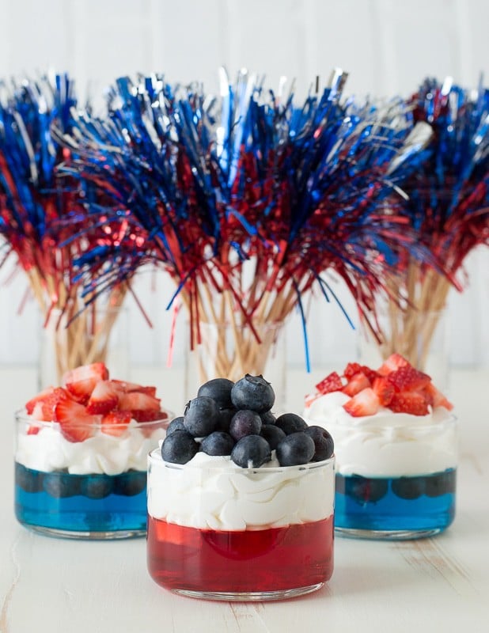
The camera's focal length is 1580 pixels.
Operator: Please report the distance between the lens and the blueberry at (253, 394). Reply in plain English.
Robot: The camera is separated from the blueberry at (253, 394) by 26.4 inches.
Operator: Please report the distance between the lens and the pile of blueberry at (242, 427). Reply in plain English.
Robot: The camera is separated from the pile of blueberry at (242, 427) by 26.1 inches.
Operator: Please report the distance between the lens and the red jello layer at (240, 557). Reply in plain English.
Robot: The camera is separated from the red jello layer at (240, 557) by 26.0 inches.
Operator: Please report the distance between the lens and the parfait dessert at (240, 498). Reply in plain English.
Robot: The camera is separated from the parfait dessert at (240, 498) by 26.0 inches.
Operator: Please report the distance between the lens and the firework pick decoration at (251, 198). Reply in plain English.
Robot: The camera is separated from the firework pick decoration at (251, 198) by 32.4 inches.
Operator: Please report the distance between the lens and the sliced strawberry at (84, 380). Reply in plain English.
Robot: The camera is separated from the sliced strawberry at (84, 380) by 30.4 inches.
